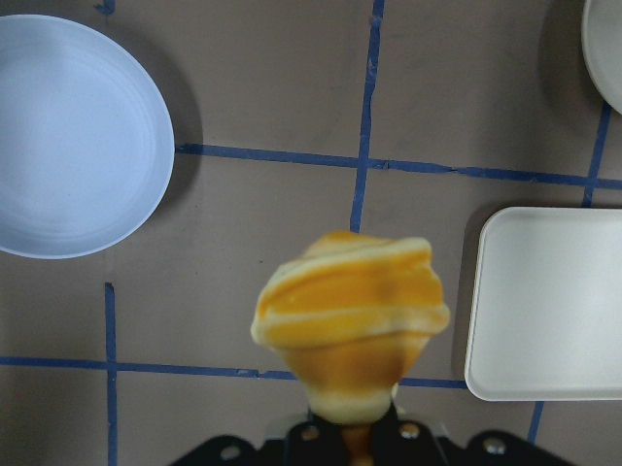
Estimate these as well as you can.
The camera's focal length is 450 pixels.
Q1. Of point x=581, y=264 and point x=392, y=379, which lies nearer to the camera?
A1. point x=392, y=379

Q2. If you measured straight from point x=533, y=278 to point x=392, y=379 with a ruler, what would you get (cm)?
A2. 41.5

Q3. Length of the straight line joining point x=581, y=264 and point x=83, y=104 (cm)?
A3. 52.9

Q4. distance from point x=74, y=245 to point x=118, y=113 (cm)?
A4. 13.2

Q5. How far is point x=499, y=67 from where the picture was taken (cm)?
A5. 43.4

